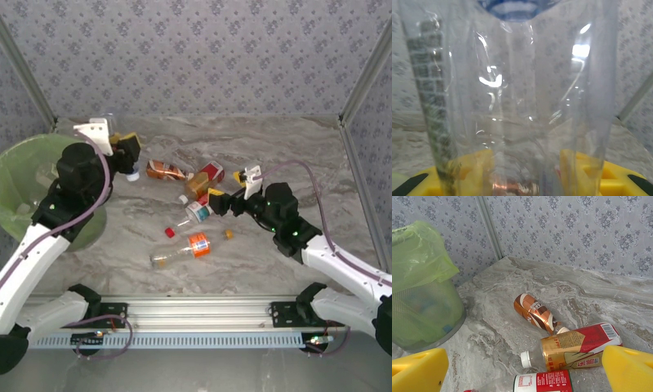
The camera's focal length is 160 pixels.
In the actual world, the spot at column 595, row 174 is how far from the spot at column 622, row 140?
(a) 78.4 centimeters (b) 35.4 centimeters (c) 23.7 centimeters (d) 52.7 centimeters
(a)
In the actual world, the spot at column 407, row 127 is how far from the spot at column 628, row 29?
(a) 605.9 centimeters (b) 161.2 centimeters (c) 83.1 centimeters (d) 312.5 centimeters
(c)
In the actual world, the spot at column 396, row 145 is how far from the spot at column 629, row 78?
(a) 92.6 centimeters (b) 50.2 centimeters
(a)
